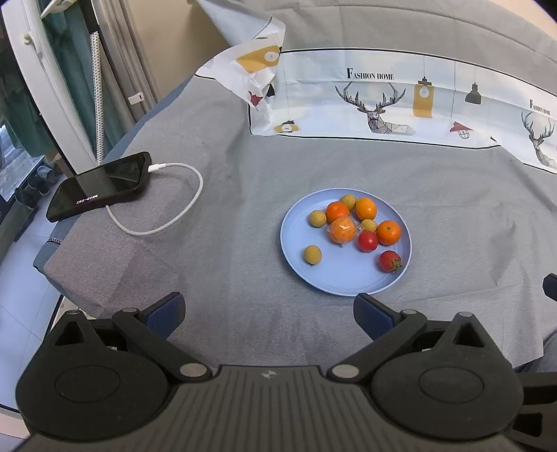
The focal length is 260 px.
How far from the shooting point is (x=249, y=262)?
37.5 centimetres

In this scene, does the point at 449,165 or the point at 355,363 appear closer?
the point at 355,363

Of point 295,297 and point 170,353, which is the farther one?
point 295,297

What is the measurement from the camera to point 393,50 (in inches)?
18.83

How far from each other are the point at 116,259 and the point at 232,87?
421 millimetres

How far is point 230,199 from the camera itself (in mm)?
410

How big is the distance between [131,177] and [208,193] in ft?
0.389

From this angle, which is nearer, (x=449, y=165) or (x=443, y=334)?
(x=443, y=334)

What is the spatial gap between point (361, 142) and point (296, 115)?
19.2 centimetres

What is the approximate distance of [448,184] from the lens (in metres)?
0.428

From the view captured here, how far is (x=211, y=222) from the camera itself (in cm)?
36.0

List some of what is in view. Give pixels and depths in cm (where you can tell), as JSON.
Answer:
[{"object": "black phone", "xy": [99, 185], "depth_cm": 26.4}, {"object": "white charging cable", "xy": [201, 186]}, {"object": "light blue plate", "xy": [334, 282], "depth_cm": 33.9}, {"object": "printed deer-pattern sheet", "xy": [383, 101], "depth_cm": 58.3}]

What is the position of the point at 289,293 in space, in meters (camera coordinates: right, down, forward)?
(0.024, 0.081, 0.338)

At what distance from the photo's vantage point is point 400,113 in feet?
1.904

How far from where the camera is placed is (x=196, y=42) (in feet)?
2.274

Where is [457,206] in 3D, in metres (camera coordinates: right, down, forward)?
(0.350, -0.050, 0.394)

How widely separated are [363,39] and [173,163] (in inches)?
22.16

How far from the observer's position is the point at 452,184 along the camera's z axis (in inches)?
16.84
